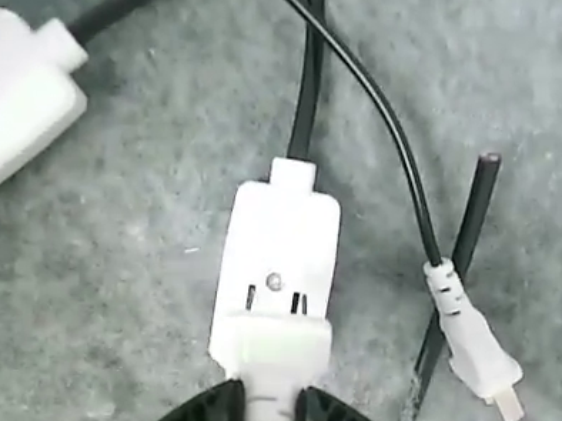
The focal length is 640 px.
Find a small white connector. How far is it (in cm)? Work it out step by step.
Position in the image: (479, 360)
Opposite edges: (425, 275), (519, 418)
Size in the image = sqrt((519 - 425)^2 + (418 - 275)^2) = 171 px
Actual size: about 5.1 cm
Distance = focal length * actual size / size in the image = 640 * 5.1 / 171 = 19.1 cm
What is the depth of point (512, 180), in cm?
18.6
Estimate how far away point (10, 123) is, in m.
0.158
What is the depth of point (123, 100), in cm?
17.6
